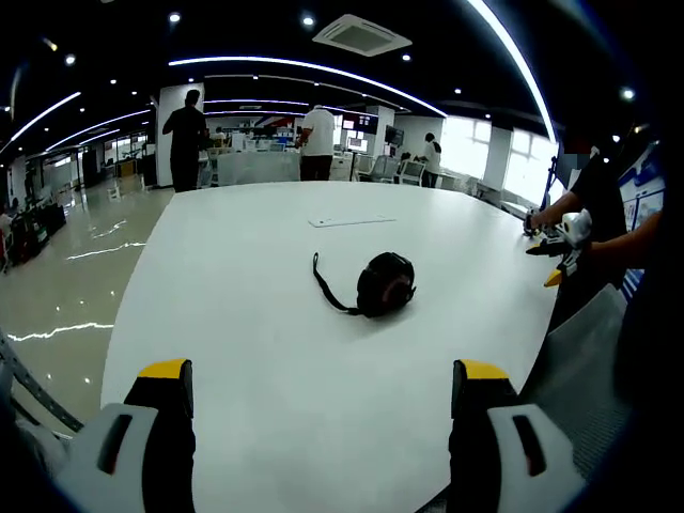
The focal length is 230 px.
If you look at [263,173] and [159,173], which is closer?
[263,173]

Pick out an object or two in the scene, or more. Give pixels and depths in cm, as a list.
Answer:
- tape measure [386,284]: 29.0 cm

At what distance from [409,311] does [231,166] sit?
40.62 inches

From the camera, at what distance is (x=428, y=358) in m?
0.252

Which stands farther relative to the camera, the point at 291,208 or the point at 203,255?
the point at 291,208

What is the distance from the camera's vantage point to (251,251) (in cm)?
44.6

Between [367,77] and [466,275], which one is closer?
[466,275]

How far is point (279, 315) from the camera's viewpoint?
0.300m

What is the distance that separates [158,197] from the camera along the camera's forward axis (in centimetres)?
342.3

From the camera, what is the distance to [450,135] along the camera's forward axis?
485.3 cm

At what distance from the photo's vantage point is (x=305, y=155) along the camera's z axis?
2.792 m

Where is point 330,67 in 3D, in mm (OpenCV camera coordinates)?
(9, -3506, 3062)

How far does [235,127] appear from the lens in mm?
4979

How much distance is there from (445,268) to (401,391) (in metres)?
0.346

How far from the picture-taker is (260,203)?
74.1cm

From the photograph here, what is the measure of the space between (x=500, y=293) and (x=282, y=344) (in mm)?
469

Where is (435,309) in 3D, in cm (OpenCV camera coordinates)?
(17.8, 8.9, 34.3)

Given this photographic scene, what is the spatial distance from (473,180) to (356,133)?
325.9cm
